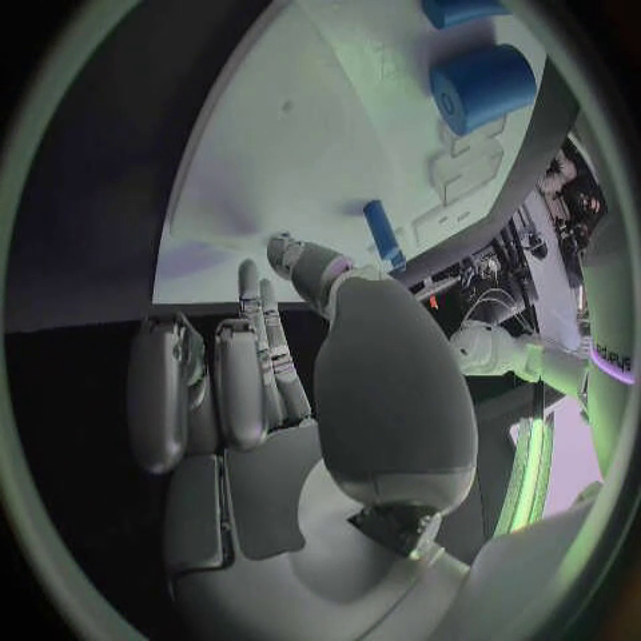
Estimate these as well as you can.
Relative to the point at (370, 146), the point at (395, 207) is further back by 69 mm.
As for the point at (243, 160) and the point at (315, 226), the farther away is the point at (315, 226).
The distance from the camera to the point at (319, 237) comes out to 160 mm.
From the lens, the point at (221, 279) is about 175 mm away.
